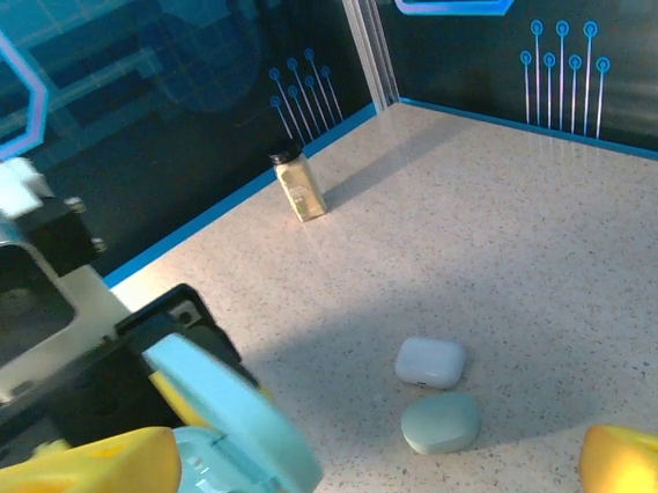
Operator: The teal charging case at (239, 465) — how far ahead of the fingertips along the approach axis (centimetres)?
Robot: 1.6 cm
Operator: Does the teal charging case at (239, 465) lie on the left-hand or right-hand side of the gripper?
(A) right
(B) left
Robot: (B) left
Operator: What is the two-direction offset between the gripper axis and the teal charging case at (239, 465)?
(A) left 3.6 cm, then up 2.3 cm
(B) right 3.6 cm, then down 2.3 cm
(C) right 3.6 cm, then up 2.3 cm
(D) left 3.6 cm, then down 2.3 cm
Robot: (D) left 3.6 cm, then down 2.3 cm
